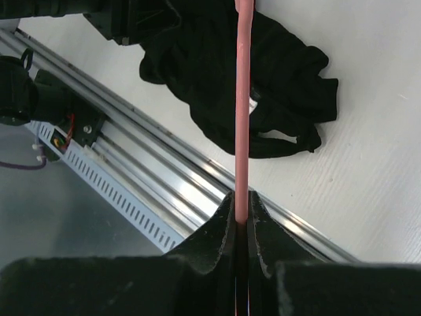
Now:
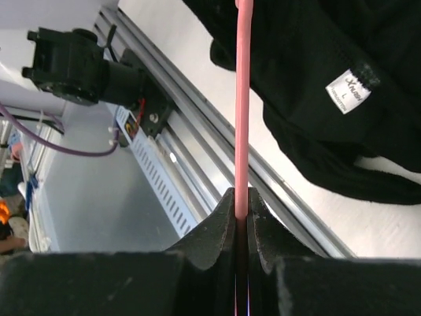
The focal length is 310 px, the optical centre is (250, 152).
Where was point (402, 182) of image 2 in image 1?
[285, 143]
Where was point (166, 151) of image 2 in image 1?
[104, 155]
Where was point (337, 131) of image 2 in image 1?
hidden
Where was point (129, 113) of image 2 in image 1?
[55, 128]
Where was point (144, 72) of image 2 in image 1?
[68, 90]
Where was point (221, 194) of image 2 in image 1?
[163, 179]
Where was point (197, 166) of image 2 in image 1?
[136, 163]
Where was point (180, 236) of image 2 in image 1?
[131, 222]
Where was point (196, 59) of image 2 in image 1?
[119, 77]
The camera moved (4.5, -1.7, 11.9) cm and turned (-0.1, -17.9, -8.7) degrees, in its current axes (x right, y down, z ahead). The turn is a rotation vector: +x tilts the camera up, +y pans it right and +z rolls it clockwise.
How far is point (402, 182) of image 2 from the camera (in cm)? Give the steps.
Same point in image 1: (285, 143)
Lens distortion: small
Without the rotation = (285, 143) rotated by (0.1, 17.9, 8.7) degrees = (391, 155)
Disparity in y = 155 - 182 = -27 px
Pixels from centre = 155 - 152 = 3 px
Depth = (focal length × move down - pixels from centre × move ahead) / disparity = (310 × (-1.7) - 3 × 11.9) / (-27) = (-527 - 35.7) / (-27) = -562.7 / (-27) = 20.8 cm
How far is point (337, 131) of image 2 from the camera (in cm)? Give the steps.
Same point in image 1: hidden, so can't triangulate
Depth ≈ 20.0 cm
